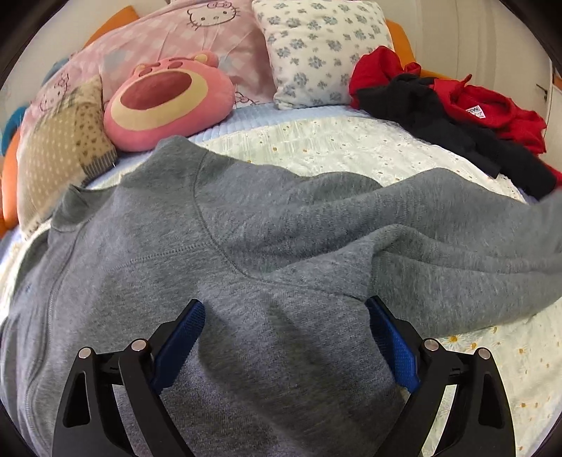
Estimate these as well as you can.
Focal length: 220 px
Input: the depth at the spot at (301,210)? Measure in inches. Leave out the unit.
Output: 4
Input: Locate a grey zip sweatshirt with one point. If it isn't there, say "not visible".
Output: (168,253)
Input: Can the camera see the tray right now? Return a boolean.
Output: false
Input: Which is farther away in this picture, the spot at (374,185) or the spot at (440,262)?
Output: spot at (374,185)
